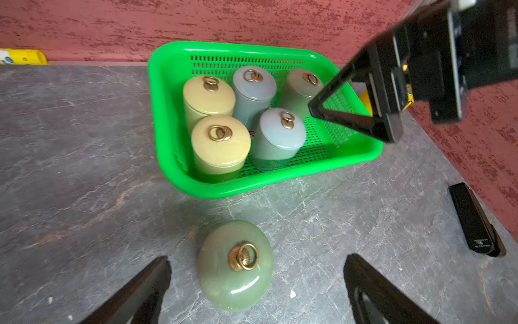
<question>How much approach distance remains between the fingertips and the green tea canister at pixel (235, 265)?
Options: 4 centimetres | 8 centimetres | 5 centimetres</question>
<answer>5 centimetres</answer>
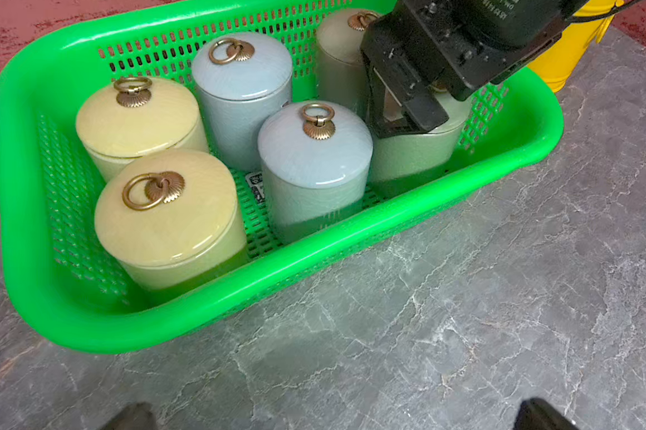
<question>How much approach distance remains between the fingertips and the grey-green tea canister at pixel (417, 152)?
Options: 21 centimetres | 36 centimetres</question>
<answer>21 centimetres</answer>
